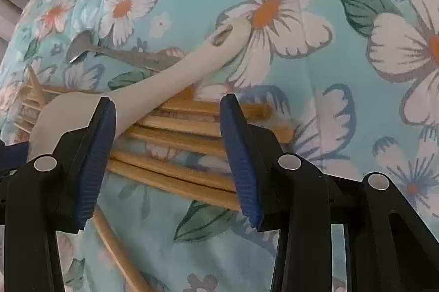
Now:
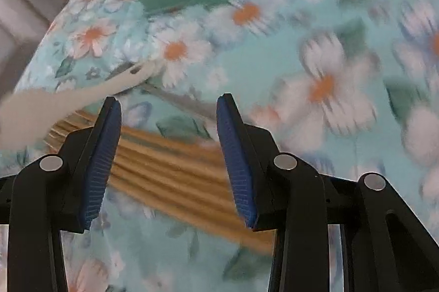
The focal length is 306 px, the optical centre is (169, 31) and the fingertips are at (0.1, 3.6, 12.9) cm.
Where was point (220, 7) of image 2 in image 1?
out of view
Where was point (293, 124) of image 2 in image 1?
[237, 56]
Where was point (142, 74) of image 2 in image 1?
[95, 38]
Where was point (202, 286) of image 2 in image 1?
[155, 250]
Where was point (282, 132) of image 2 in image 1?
[224, 66]
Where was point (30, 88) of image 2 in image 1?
[4, 77]
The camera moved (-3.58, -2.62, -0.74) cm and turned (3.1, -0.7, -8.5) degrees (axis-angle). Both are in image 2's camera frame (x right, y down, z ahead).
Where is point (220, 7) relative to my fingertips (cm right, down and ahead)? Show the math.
Match in image 1: out of view, so can't triangulate
Depth: about 24.6 cm
Right of the camera = (x - centre x) * depth / focal length = (220 - 169) * 24.6 / 306 = 4.1 cm
Down from the camera = (y - centre y) * depth / focal length = (7 - 31) * 24.6 / 306 = -1.9 cm
From the fingertips = (right, down, depth) - fingertips = (4.1, -1.9, 24.6) - (0.1, 3.6, 12.9) = (4.0, -5.5, 11.7) cm
Between the fingers? no
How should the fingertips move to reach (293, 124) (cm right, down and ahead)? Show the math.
Match in image 1: (237, 56)
Lens distortion: too large to triangulate
Depth: about 15.2 cm
Right of the camera: about 6.8 cm
Down from the camera: about 5.1 cm
From the fingertips = (right, down, depth) - fingertips = (6.8, 5.1, 15.2) - (0.1, 3.6, 12.9) = (6.7, 1.5, 2.3) cm
Between the fingers? no
